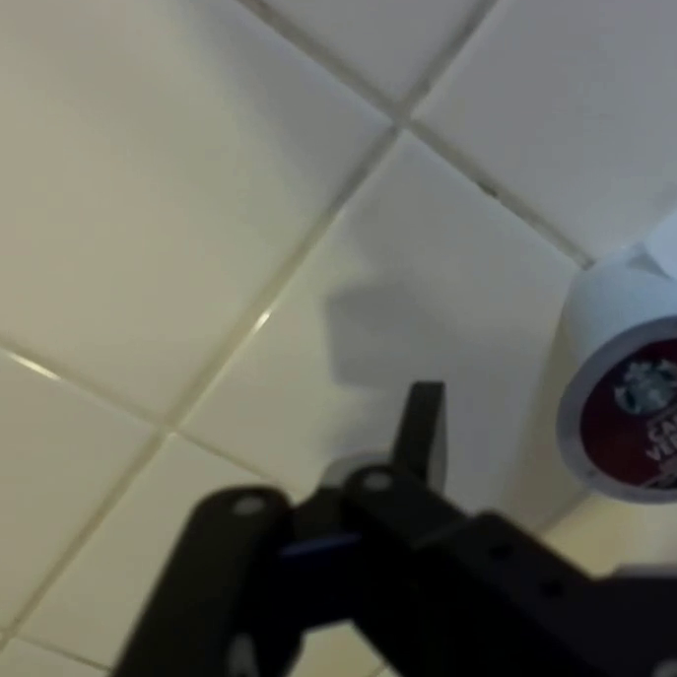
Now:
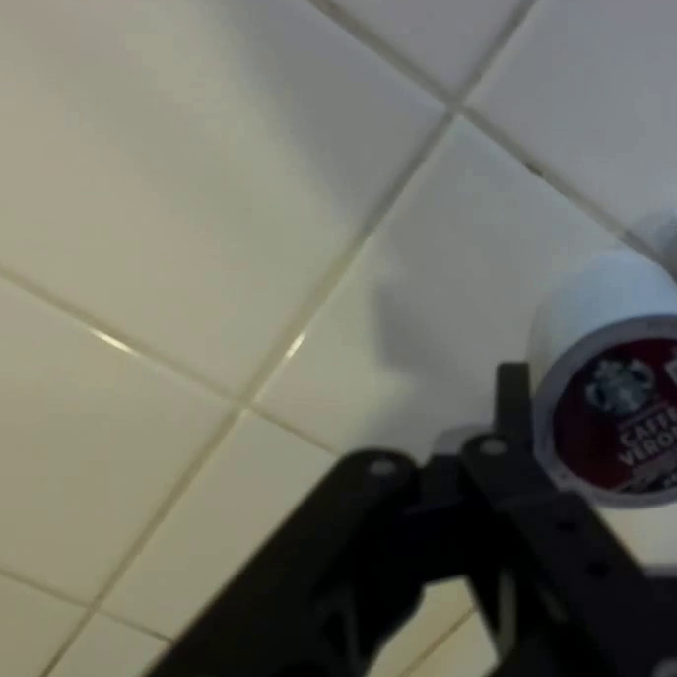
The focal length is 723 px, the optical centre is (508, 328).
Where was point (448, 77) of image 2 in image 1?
[393, 88]
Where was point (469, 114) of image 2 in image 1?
[416, 129]
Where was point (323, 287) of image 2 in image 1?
[257, 308]
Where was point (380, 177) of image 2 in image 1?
[319, 193]
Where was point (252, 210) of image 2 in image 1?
[177, 223]
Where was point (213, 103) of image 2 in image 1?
[130, 106]
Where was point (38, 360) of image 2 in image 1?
out of view
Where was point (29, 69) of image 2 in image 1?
out of view
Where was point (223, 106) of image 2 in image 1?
[141, 110]
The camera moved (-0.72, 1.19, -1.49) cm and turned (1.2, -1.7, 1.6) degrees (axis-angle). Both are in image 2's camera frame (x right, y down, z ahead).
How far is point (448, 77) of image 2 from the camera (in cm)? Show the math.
Match in image 1: (393, 88)
Lens distortion: small
Corrected for the turn = (393, 88) rotated by (-1.2, 1.7, -1.6) degrees = (409, 109)
Parallax in x = 409 - 448 = -39 px
Pixels from centre = 409 - 508 = -99 px
Depth = (focal length * move right - pixels from centre * move ahead) / parallax = (723 * (-0.72) - (-99) * (-1.49)) / (-39) = (-520.56 - 147.51) / (-39) = -668.07 / (-39) = 17.1 cm
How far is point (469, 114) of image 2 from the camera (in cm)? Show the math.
Match in image 1: (416, 129)
Lens distortion: small
Corrected for the turn = (416, 129) rotated by (-1.2, 1.7, -1.6) degrees = (433, 148)
Parallax in x = 433 - 469 = -36 px
Pixels from centre = 433 - 508 = -75 px
Depth = (focal length * move right - pixels from centre * move ahead) / parallax = (723 * (-0.72) - (-75) * (-1.49)) / (-36) = (-520.56 - 111.75) / (-36) = -632.31 / (-36) = 17.6 cm
